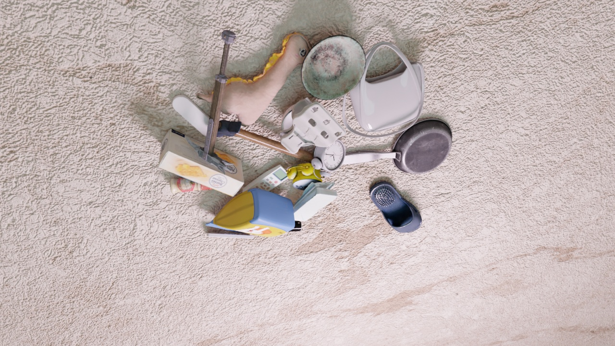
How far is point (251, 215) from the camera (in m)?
1.197
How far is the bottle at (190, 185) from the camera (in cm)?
118.5
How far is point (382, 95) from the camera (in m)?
1.035
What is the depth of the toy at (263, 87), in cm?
102.0
